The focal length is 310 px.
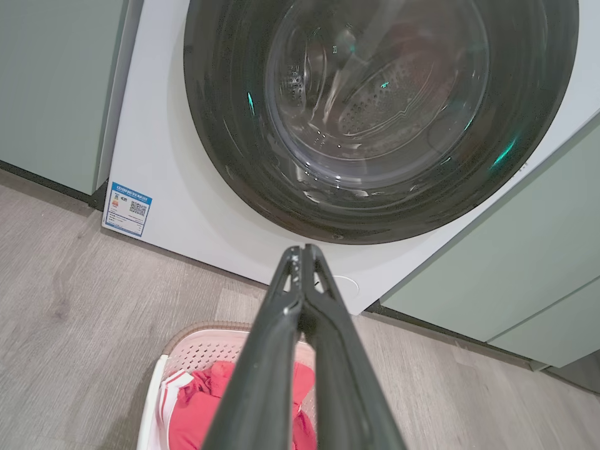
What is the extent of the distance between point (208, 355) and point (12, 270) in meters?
0.349

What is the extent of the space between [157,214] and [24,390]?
0.307m

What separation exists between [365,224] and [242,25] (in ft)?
1.115

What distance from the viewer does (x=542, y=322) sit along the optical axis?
83.2cm

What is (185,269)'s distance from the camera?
647 millimetres

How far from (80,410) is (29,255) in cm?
27.6

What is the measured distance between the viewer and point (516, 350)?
94.2cm

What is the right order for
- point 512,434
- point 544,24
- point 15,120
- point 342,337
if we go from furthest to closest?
1. point 512,434
2. point 15,120
3. point 544,24
4. point 342,337

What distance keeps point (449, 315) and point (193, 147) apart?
29.03 inches

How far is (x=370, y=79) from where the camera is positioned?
16.28 inches

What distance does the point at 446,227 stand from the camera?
563 millimetres

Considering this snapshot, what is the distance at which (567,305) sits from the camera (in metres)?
0.779

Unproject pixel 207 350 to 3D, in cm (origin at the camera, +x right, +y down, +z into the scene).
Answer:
(-13.9, 18.8, 46.4)

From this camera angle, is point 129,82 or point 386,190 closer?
point 129,82

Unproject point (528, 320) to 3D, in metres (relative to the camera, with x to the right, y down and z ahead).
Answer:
(0.638, 0.268, 0.822)

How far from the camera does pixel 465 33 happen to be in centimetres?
35.4

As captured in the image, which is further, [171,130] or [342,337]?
[171,130]

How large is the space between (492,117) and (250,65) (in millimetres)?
332

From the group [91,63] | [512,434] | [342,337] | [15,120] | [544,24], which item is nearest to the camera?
[342,337]

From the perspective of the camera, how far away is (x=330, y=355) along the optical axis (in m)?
0.068

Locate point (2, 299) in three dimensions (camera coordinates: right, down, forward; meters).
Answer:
(-0.450, 0.112, 0.459)

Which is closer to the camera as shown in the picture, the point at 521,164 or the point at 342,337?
the point at 342,337

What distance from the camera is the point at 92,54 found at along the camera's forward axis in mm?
392
